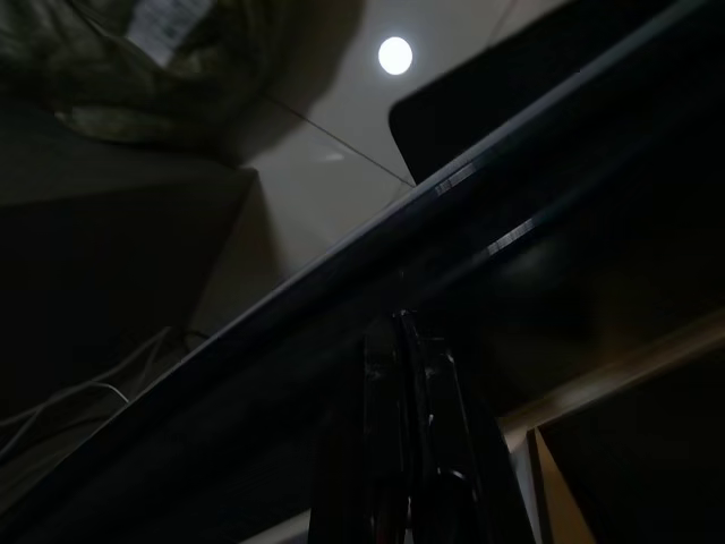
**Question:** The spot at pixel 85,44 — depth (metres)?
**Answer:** 0.565 metres

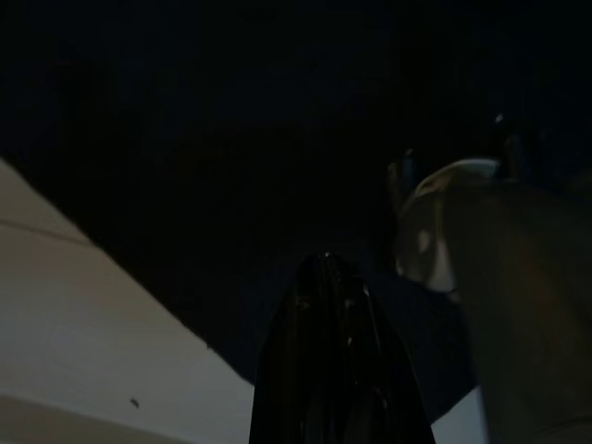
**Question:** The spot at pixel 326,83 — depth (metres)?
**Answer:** 0.526 metres

